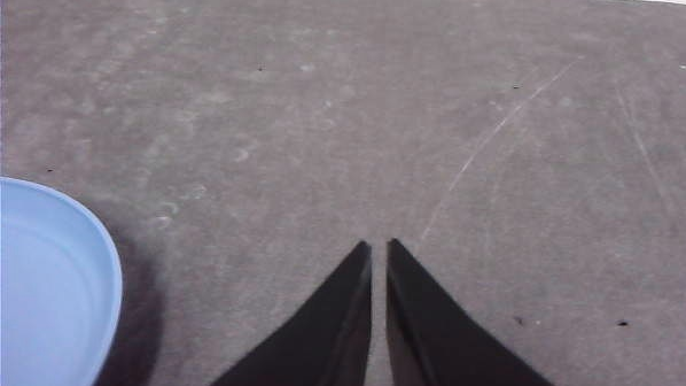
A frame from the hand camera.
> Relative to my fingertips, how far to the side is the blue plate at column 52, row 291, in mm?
Left 150 mm.
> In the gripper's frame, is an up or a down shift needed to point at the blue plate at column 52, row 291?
Down.
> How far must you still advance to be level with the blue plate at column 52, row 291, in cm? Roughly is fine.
9 cm.
